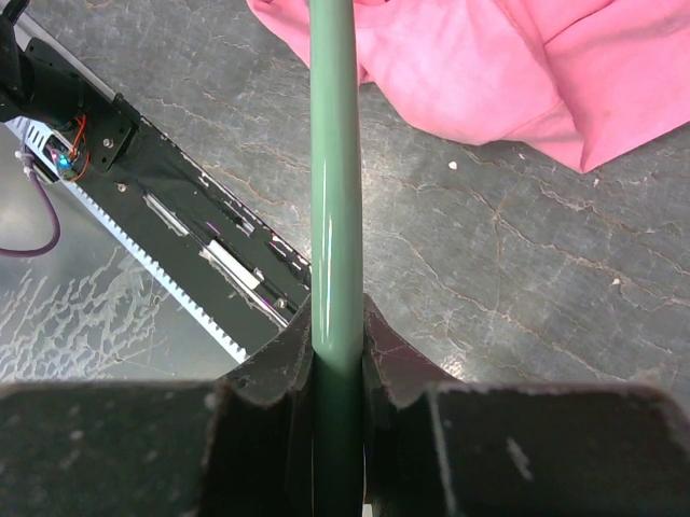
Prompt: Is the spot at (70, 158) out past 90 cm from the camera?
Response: no

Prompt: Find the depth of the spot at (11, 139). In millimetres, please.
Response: 532 mm

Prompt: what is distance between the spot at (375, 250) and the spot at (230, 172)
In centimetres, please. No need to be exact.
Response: 17 cm

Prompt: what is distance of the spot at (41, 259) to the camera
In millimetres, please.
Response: 515 mm

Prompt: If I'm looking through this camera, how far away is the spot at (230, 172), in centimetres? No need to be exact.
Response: 43 cm

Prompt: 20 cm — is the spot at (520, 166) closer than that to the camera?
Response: no

